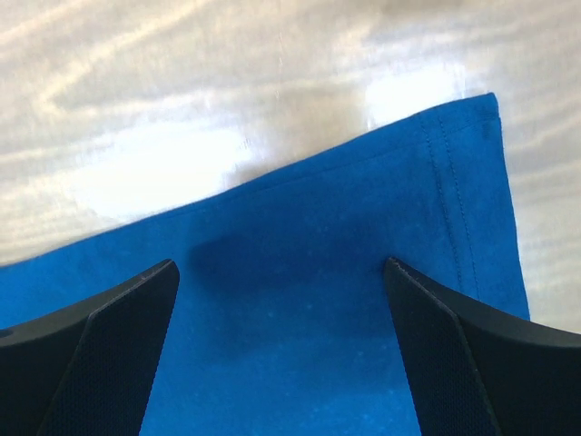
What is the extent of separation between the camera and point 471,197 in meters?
0.140

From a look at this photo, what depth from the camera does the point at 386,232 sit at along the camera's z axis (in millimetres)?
149

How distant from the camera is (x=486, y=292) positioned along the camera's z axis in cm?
14.9

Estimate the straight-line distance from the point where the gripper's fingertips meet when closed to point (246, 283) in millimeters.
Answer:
21

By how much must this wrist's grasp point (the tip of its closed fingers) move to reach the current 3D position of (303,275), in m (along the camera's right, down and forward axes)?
(0.011, 0.005, 0.008)

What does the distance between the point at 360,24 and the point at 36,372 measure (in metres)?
0.142

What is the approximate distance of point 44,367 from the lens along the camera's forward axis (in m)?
0.070

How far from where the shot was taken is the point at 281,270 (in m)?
0.157

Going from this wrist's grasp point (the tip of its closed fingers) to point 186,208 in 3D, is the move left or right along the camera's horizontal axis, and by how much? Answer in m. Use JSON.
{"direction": "left", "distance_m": 0.041}

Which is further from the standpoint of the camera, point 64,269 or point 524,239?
point 64,269

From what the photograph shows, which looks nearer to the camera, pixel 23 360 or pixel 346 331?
pixel 23 360

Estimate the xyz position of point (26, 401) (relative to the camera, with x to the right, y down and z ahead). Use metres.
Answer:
(-0.050, 0.034, 0.066)

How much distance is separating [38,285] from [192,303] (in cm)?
7.9

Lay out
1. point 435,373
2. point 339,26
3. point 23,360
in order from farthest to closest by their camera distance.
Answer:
point 339,26, point 435,373, point 23,360

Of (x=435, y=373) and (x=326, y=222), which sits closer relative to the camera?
(x=435, y=373)

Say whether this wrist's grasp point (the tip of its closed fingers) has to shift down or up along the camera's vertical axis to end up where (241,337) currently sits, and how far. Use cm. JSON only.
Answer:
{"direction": "down", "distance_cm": 3.5}

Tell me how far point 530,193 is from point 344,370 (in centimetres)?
10.8

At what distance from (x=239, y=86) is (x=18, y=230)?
12.7cm

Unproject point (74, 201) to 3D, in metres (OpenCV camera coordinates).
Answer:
(-0.100, -0.009, 0.162)

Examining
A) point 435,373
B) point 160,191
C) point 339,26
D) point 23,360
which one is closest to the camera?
point 23,360

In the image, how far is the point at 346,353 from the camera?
16.1 centimetres

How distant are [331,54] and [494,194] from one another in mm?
84

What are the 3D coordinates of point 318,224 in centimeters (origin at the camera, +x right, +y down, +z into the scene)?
(1.1, 0.2, 15.1)

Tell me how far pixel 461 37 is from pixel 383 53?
2.8 cm

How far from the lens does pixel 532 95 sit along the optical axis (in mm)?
131

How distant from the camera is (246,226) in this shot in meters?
0.154

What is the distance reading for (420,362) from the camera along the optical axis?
10.7 cm
